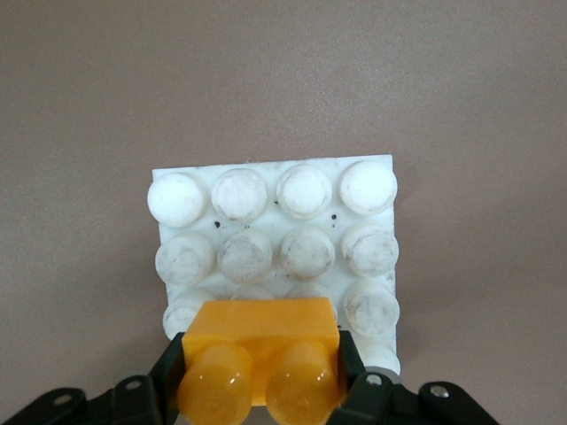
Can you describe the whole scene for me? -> A white, studded piece that looks like a large toy building brick lies on a plain brownish surface. In front of it, a yellow-orange block with two rounded studs is held between black gripper fingers at the bottom of the view. Nothing else is on the surface.
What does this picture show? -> A black gripper holds a small yellow-orange studded block over a larger white studded block on a plain brown surface.
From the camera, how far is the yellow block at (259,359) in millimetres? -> 135 mm
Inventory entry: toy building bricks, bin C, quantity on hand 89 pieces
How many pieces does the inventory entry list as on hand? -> The entry lists 89 pieces on hand.
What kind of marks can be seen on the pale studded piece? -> Grey smudges and small dark specks
